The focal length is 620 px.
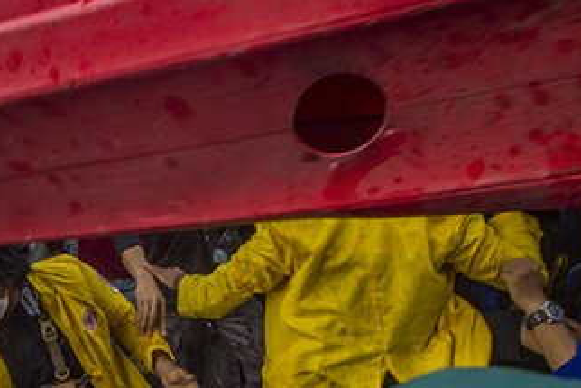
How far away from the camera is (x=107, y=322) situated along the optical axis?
2.20m

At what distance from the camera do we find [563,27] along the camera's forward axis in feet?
2.38

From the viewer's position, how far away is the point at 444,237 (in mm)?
1871

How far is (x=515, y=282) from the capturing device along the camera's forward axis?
6.15ft

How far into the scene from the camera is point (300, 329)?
200 centimetres

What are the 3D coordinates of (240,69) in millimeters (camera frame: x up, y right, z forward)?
(147, -64, 760)

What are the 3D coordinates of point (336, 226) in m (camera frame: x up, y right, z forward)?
(-0.10, 0.12, 1.85)

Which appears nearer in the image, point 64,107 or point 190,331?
point 64,107

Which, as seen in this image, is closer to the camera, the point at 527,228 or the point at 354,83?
the point at 354,83

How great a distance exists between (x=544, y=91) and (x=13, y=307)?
1.72 m

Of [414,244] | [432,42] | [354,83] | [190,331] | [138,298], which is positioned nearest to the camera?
[432,42]

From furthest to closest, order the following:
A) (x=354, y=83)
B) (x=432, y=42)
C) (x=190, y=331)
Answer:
(x=190, y=331)
(x=354, y=83)
(x=432, y=42)

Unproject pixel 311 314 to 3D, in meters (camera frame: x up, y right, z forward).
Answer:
(-0.39, 0.06, 1.99)

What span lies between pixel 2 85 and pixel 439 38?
54 centimetres

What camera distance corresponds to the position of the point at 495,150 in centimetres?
80

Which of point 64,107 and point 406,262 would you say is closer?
point 64,107

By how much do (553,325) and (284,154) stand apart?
1219mm

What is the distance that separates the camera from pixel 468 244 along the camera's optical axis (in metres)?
1.89

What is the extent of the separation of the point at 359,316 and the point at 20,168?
130 centimetres

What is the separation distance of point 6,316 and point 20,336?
9cm

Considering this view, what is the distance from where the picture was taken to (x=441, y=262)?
1.91m

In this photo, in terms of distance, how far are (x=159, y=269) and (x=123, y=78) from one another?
1.91 m

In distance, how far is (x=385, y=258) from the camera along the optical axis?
187 centimetres
